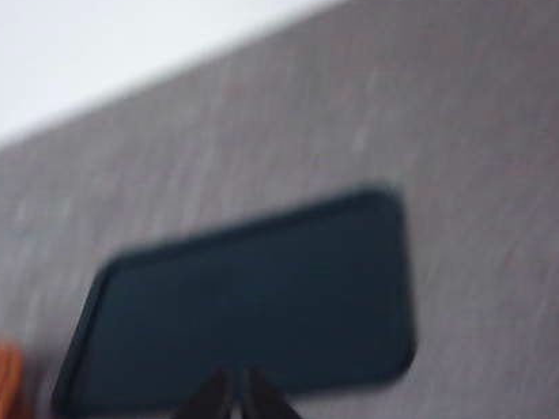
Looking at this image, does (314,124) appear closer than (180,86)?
Yes

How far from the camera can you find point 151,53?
0.773m

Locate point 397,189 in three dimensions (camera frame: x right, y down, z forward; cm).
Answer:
(8.4, -1.4, 44.7)

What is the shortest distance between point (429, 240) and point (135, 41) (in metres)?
0.506

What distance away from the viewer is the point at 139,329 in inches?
17.75

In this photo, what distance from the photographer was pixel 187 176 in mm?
583

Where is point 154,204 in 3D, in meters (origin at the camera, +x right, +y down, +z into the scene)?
(-0.118, -0.005, 0.572)

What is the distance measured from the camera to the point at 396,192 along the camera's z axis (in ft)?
1.462

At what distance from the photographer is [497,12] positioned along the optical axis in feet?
1.801

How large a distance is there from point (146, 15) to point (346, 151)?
0.368m

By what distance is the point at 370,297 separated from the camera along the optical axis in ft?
1.257

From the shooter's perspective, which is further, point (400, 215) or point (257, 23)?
point (257, 23)

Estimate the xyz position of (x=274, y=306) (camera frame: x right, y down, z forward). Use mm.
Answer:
(-4, 65, 409)

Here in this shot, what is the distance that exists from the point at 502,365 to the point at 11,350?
0.313 metres

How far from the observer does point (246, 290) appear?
0.429m

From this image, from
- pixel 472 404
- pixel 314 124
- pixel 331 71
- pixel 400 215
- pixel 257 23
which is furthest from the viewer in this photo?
pixel 257 23

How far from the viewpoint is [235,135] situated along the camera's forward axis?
1.962ft

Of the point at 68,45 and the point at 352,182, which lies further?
the point at 68,45

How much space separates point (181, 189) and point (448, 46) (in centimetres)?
26.4

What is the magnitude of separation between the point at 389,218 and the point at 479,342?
4.33 inches

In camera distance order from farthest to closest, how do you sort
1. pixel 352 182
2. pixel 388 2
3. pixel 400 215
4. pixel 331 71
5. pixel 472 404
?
1. pixel 388 2
2. pixel 331 71
3. pixel 352 182
4. pixel 400 215
5. pixel 472 404

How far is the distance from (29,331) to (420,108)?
1.247 ft

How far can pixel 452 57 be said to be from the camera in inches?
20.89
